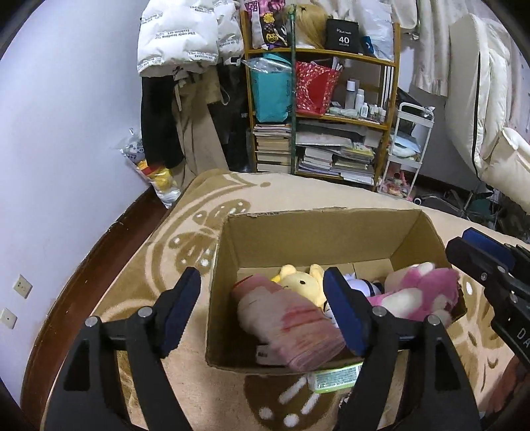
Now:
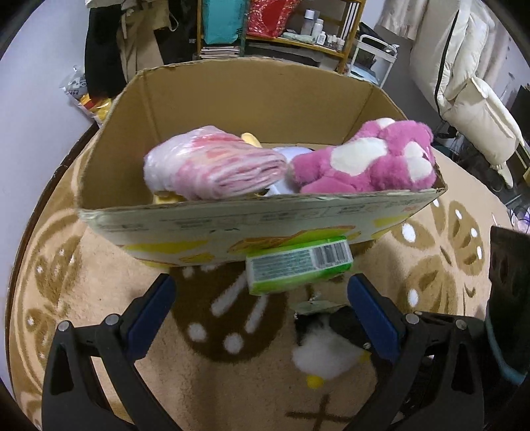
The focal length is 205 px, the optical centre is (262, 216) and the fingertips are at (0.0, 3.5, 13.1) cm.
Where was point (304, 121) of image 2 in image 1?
[361, 248]
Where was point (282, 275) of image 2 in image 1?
[335, 384]
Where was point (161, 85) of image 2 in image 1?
[243, 228]
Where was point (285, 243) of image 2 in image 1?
[340, 366]
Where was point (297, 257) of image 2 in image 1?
[347, 373]
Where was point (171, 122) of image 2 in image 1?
[250, 254]
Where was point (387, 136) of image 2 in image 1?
[424, 287]
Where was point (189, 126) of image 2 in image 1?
[265, 257]
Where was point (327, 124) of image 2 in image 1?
[379, 247]
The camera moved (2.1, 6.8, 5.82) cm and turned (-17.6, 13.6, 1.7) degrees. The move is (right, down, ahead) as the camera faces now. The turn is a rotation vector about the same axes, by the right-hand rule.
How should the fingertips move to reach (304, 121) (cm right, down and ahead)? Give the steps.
In image 1: (361, 248)
Lens distortion: too large to triangulate
Estimated depth ≈ 21.6 cm
Right of the camera ≈ 5.0 cm
Down from the camera ≈ -11.0 cm
Offset = (right, down, depth) - fingertips = (5.0, -11.0, 21.6) - (0.0, 3.5, 13.1) = (5.0, -14.5, 8.5) cm
Between the fingers? no
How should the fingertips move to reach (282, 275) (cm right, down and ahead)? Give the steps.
In image 1: (335, 384)
Lens distortion: too large to triangulate
Estimated depth ≈ 12.8 cm
Right of the camera = (x - centre x) · depth / focal length = (282 - 262) · 12.8 / 205 = 1.2 cm
Down from the camera = (y - centre y) · depth / focal length = (275 - 216) · 12.8 / 205 = 3.7 cm
Offset = (right, down, depth) - fingertips = (1.2, 3.7, 12.8) - (0.0, 3.5, 13.1) = (1.2, 0.2, -0.3) cm
Between the fingers? yes
